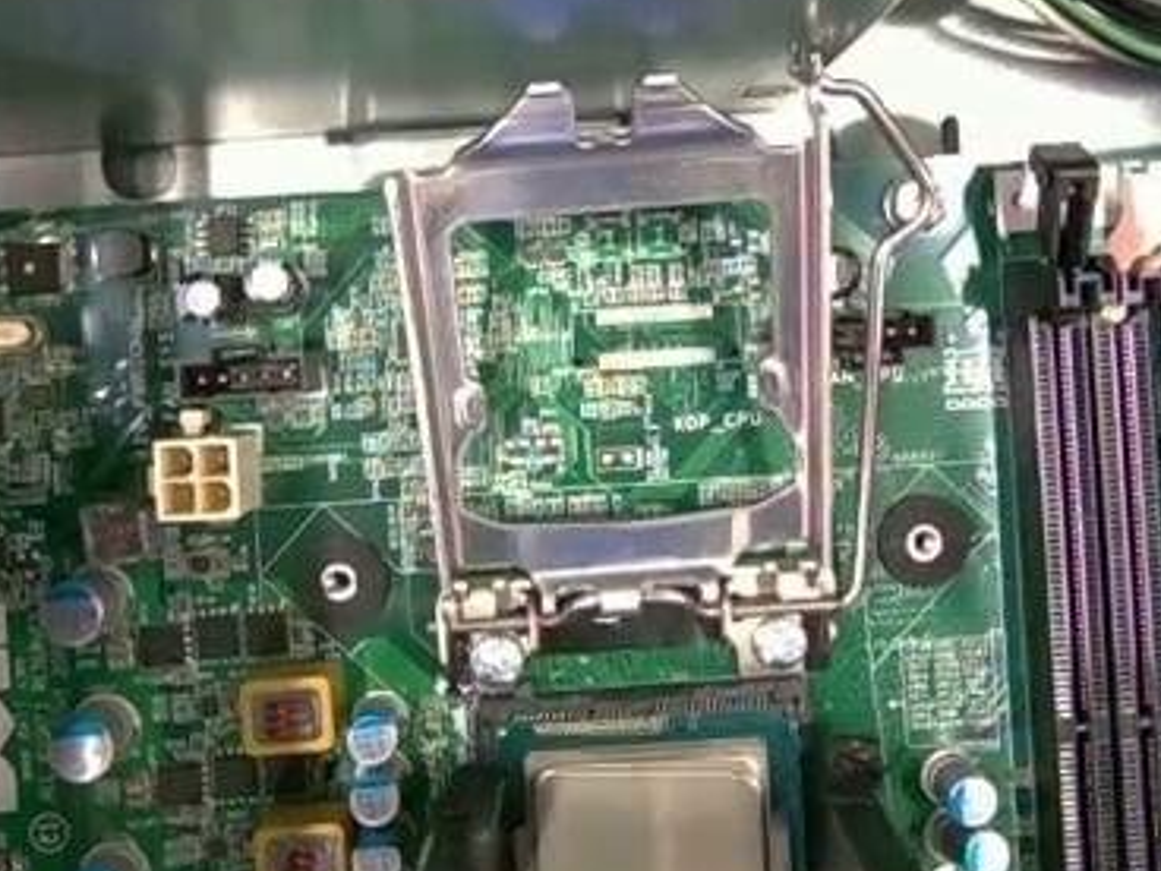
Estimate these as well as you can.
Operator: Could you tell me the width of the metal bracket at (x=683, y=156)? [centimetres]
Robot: about 4.8 centimetres
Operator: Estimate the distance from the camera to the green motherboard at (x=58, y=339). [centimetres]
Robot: about 15.8 centimetres
